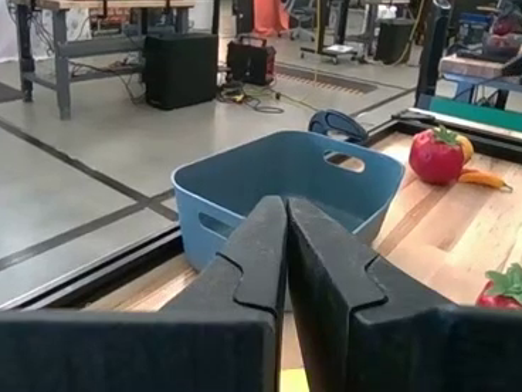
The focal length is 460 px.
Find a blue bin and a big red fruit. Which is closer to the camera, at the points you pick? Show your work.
Blue bin: pixel (277, 165), depth ~ 50.6 cm
Big red fruit: pixel (437, 156), depth ~ 58.2 cm
Comparison: 50.6 < 58.2
Closer: blue bin
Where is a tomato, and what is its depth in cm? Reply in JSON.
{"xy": [517, 291], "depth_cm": 29.7}
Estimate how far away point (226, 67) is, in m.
5.03
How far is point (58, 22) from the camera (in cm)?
346.8
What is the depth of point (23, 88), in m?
3.95
